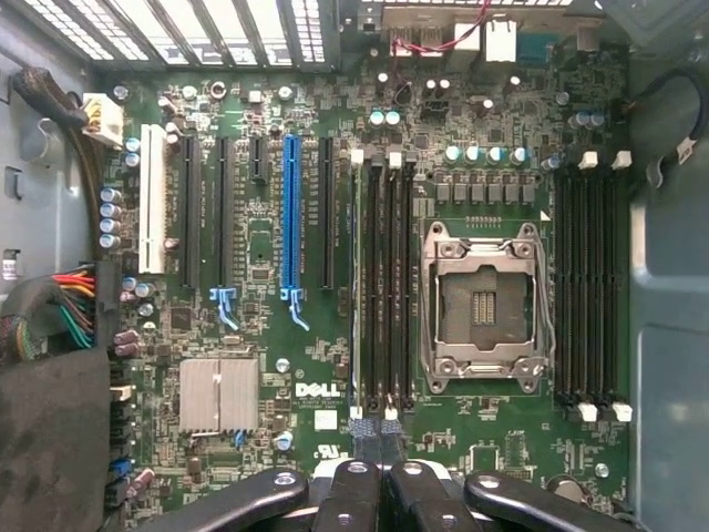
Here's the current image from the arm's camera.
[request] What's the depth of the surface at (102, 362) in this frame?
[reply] ~23.4 cm
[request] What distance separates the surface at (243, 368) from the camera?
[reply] ~25.9 cm
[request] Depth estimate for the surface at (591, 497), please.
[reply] ~26.5 cm
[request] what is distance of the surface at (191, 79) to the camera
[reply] ~26.8 cm
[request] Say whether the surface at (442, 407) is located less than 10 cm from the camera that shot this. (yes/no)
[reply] No
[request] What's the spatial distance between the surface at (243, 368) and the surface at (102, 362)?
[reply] ~7.5 cm
